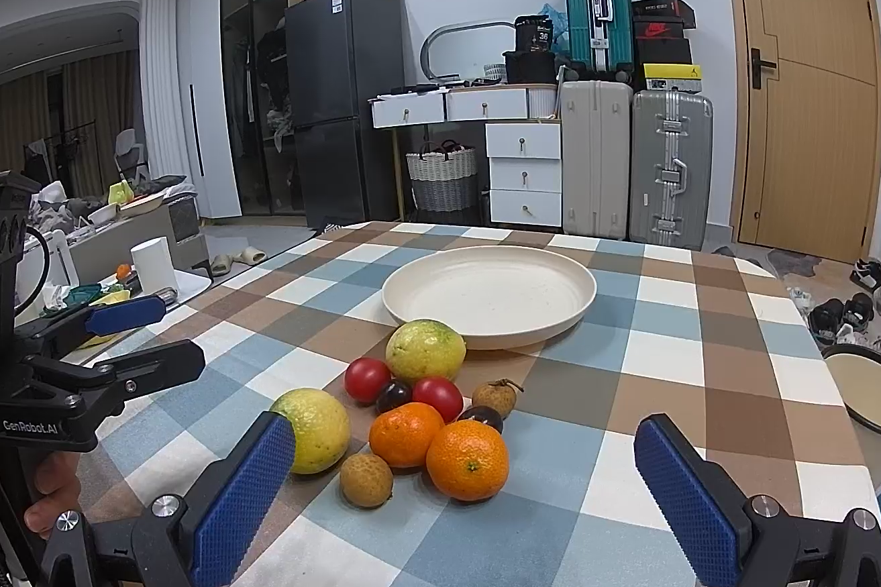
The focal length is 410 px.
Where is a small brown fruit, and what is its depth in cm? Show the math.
Pixel: (499, 393)
Opposite edges: (477, 386), (515, 403)
Span in pixels = √((515 − 477)² + (403 − 386)²) = 42 px
Real span ≈ 2.5 cm
Depth = focal length × real span ÷ span in pixels = 410 × 2.5 ÷ 42 = 24.4 cm
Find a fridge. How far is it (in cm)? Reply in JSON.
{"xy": [343, 36], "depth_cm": 176.8}
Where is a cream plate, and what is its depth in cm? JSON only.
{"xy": [503, 296], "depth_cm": 40.0}
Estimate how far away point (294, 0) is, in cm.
180.6
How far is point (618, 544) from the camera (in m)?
0.162
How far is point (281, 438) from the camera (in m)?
0.099
